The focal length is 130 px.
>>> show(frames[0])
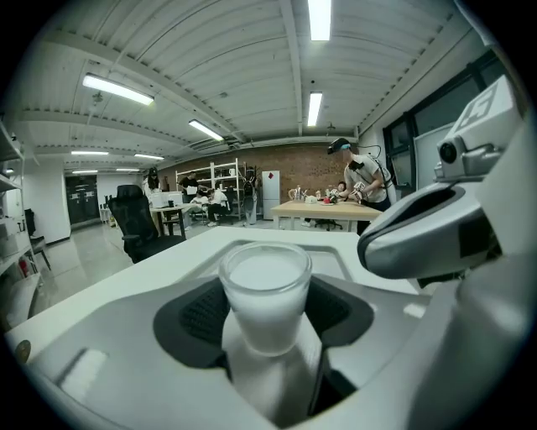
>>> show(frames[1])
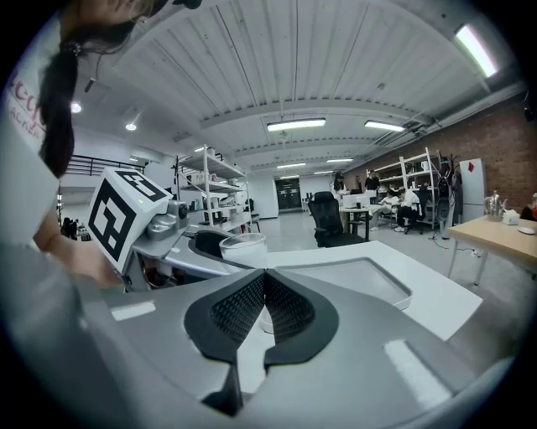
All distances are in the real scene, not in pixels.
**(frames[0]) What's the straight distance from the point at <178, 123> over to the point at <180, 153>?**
They're about 2.15 m apart.

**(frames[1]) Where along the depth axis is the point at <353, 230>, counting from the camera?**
Looks like 1.66 m.

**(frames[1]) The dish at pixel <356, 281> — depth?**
Roughly 0.29 m.

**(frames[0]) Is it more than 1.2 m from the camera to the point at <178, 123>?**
Yes.

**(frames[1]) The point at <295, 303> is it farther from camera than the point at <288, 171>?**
No.

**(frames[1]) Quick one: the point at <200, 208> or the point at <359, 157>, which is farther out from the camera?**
I think the point at <359, 157>.

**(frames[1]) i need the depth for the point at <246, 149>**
About 3.72 m from the camera.

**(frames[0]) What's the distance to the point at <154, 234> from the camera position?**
It's about 1.09 m away.

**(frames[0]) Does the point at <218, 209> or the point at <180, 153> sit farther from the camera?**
I think the point at <180, 153>.

